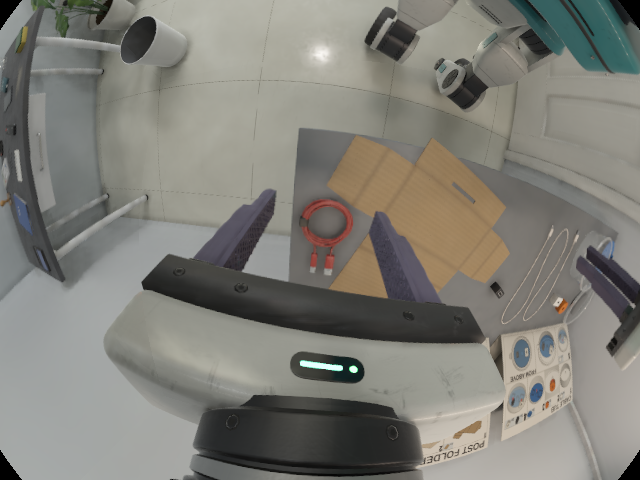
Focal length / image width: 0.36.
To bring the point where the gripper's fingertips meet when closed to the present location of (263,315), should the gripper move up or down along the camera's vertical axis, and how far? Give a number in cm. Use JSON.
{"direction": "down", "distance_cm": 4.7}

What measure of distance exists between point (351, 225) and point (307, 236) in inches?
2.50

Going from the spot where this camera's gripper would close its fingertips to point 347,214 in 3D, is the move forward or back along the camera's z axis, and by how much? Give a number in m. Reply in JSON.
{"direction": "forward", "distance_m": 0.098}

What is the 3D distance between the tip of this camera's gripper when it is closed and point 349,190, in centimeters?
10.7

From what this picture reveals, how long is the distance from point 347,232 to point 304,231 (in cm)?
6.0

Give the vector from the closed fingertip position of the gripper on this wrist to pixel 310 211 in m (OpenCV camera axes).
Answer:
(-0.016, -0.013, 0.097)

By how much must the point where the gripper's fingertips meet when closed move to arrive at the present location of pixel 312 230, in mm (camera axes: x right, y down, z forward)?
(-15, 12, 125)

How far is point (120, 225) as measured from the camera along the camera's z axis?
111.8cm

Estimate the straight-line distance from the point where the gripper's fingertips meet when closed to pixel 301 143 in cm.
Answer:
12.1

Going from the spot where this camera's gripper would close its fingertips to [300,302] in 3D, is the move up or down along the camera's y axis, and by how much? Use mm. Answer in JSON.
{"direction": "down", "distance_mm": 45}

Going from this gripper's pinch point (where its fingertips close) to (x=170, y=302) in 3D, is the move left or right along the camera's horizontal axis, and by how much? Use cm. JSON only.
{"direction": "left", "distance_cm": 4.9}

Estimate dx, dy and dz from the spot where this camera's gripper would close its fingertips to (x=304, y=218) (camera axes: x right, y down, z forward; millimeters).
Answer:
(-25, -4, 103)

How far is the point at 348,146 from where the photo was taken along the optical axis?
274 millimetres

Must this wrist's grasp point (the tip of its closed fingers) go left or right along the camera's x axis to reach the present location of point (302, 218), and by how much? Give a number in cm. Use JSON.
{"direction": "left", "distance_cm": 2.7}

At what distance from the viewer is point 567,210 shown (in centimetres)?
28.1

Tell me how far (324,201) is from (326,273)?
119 mm

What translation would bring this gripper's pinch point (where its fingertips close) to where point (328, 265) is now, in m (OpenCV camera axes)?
(0.009, 0.064, 0.143)

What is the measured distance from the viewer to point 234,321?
0.06 meters

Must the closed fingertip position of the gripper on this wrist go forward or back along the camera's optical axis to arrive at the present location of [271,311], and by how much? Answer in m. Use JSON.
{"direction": "back", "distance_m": 0.141}

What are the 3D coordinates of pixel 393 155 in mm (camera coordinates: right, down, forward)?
(95, -109, 274)
